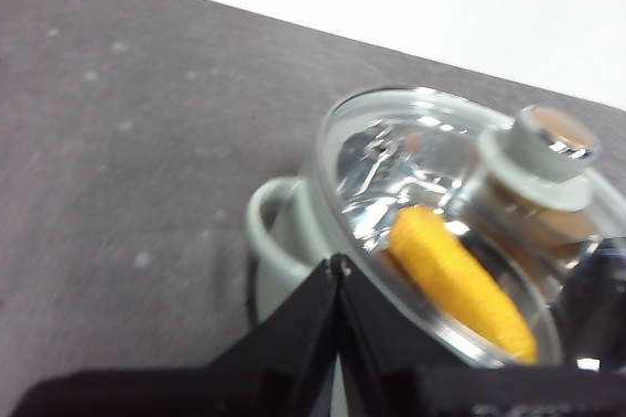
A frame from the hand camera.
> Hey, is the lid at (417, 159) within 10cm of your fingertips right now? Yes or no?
No.
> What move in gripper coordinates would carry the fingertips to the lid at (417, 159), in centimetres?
right 6.2; down 5.6; forward 25.1
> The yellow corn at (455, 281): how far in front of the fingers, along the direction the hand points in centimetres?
16.3
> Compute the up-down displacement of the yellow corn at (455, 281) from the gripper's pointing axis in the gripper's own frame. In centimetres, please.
down 10.9
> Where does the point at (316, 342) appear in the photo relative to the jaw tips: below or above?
Below.
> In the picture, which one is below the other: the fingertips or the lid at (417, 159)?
The fingertips.
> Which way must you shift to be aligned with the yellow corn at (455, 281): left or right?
right
